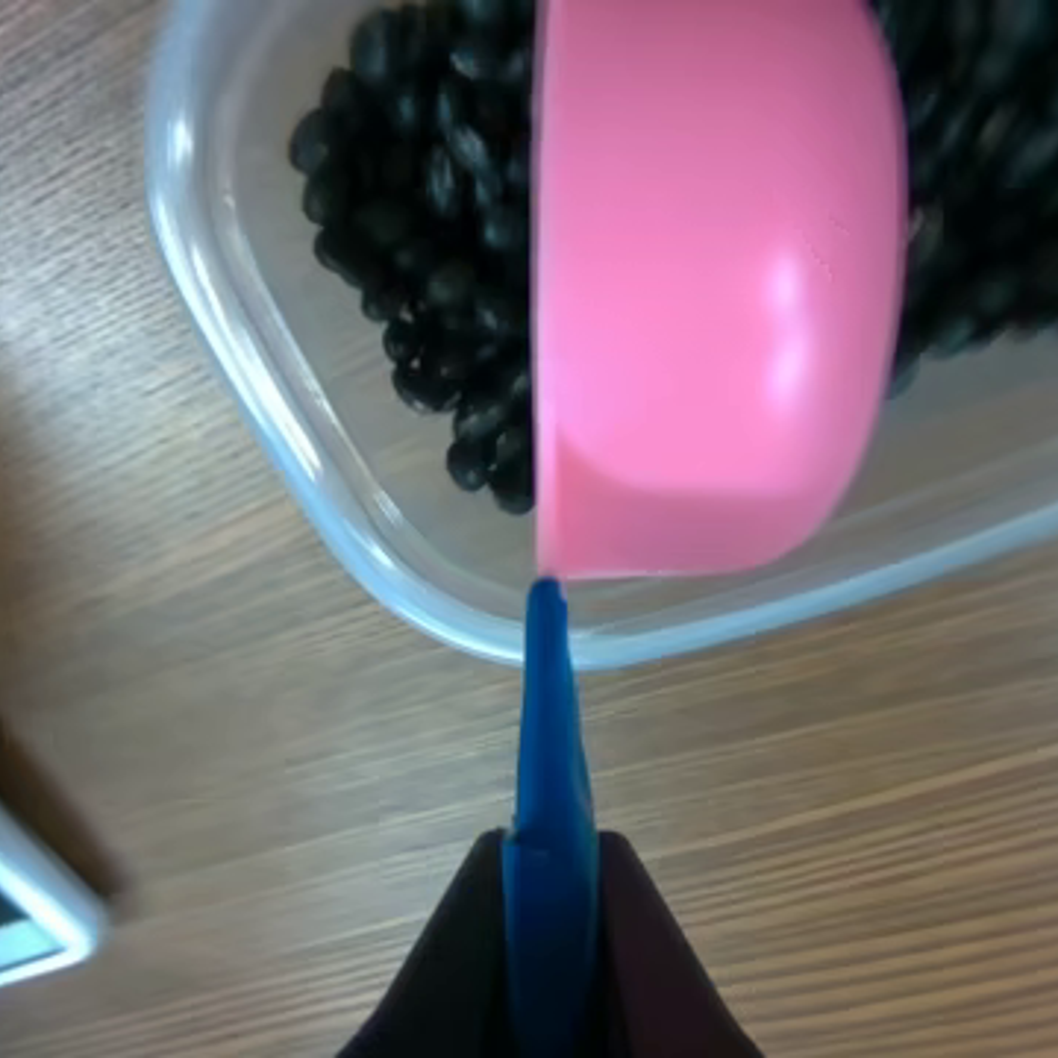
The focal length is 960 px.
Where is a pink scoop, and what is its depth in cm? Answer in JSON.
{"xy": [721, 142], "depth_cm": 9.3}
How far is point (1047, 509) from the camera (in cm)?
13.2
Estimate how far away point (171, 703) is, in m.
0.259
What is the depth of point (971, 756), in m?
0.236
